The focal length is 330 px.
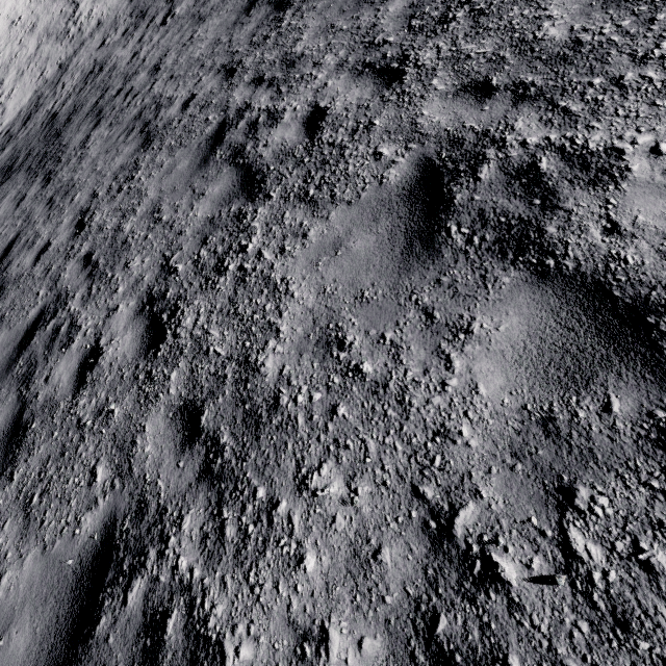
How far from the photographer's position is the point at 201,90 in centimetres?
677

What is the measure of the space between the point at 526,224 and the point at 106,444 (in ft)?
13.2

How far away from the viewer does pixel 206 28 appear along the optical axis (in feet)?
28.8

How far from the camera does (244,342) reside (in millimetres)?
3006

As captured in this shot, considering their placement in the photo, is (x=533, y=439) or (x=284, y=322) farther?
(x=284, y=322)

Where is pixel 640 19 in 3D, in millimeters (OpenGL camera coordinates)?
(2603, 2655, -2818)

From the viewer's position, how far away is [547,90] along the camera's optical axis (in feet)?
9.45

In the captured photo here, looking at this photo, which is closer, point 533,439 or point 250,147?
point 533,439

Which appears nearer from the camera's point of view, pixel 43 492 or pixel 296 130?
pixel 43 492

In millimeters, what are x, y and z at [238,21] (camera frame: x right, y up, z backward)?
(-2232, 7385, -7891)

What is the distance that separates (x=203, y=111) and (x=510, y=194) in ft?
19.7

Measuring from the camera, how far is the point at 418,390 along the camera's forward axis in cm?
215

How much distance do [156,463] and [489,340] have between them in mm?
2754

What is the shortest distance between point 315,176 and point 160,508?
351 cm

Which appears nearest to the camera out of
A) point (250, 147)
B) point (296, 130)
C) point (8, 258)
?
point (296, 130)

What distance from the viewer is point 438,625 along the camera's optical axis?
1592mm

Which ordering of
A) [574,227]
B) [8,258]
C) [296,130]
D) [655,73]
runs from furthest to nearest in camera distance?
[8,258], [296,130], [655,73], [574,227]

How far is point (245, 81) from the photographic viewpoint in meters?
5.95

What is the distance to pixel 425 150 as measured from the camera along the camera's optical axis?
3.18m

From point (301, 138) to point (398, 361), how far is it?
11.2 feet

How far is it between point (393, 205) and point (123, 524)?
3.48 meters

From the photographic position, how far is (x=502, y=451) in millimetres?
1810

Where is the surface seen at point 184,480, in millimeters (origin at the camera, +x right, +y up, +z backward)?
(-1150, -1142, -2582)
